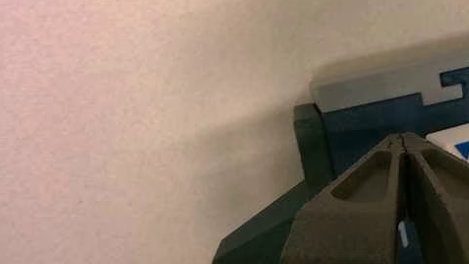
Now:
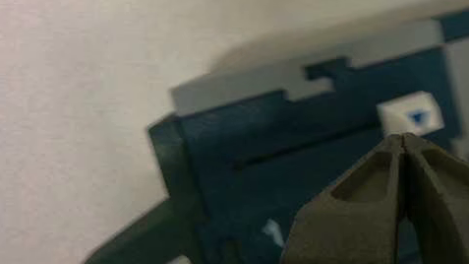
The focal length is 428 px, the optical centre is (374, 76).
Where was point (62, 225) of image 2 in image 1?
[161, 217]
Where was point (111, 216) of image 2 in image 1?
[207, 212]
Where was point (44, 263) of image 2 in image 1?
[142, 253]
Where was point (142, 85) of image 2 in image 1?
[246, 86]
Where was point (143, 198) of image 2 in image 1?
[238, 197]
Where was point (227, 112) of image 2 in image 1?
[366, 111]
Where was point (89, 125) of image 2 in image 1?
[195, 121]
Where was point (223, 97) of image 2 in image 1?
[364, 96]
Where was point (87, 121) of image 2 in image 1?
[194, 118]
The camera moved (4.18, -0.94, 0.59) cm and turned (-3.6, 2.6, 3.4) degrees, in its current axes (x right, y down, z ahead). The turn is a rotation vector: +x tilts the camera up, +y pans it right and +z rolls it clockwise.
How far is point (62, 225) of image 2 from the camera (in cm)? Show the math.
Match in image 1: (161, 217)
Lens distortion: too large to triangulate
Estimated depth ≈ 21.5 cm
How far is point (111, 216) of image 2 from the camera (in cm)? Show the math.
Match in image 1: (207, 212)
Lens distortion: small
Corrected for the turn = (207, 212) rotated by (3.6, -2.6, -3.4) degrees = (195, 195)
Shift in x = 195 − 111 = 84 px
Pixels from centre = 195 − 374 = -179 px
Depth = (focal length × move right − pixels from centre × move ahead) / shift = (428 × 4.18 − (-179) × 0.59) / 84 = (1789.04 − (-105.61)) / 84 = 1894.65 / 84 = 22.6 cm
